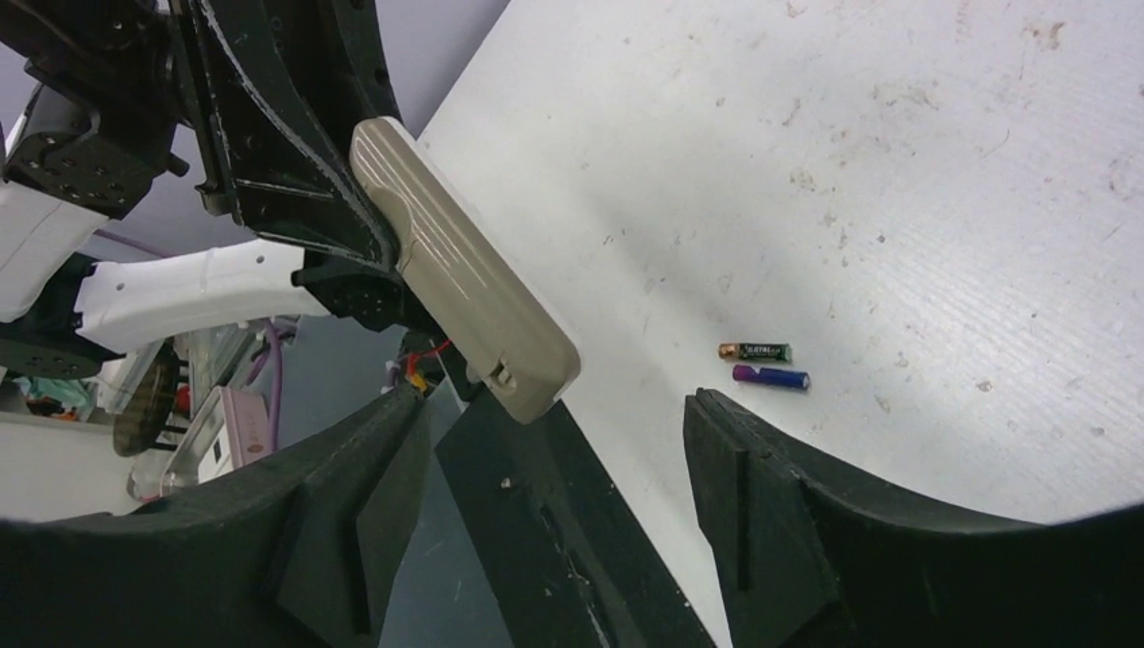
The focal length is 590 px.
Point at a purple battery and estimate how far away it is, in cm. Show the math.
Location: (749, 374)
Opposite edges: (732, 372), (810, 382)
Size in pixels = sqrt((810 - 732)^2 + (382 - 372)^2) = 79 px
Physical size: about 4.4 cm
Distance from the camera = focal length * physical size / size in pixels = 590 * 4.4 / 79 = 32.9 cm
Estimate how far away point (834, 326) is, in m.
0.328
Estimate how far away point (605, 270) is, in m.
0.456
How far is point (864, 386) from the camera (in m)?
0.309
